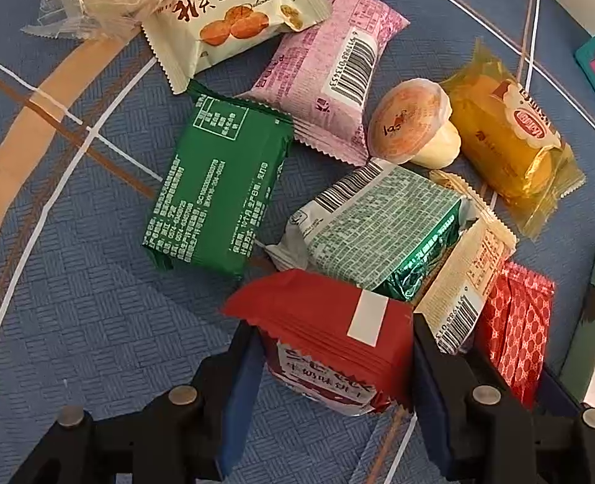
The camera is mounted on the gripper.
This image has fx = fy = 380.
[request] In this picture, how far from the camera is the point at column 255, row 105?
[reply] 15.5 centimetres
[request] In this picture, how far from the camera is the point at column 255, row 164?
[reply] 14.7 centimetres
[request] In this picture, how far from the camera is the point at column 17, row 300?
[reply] 13.7 centimetres
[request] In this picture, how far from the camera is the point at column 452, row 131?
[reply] 17.4 centimetres
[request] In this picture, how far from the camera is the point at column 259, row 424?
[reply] 15.5 centimetres
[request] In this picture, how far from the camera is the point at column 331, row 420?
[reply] 16.3 centimetres
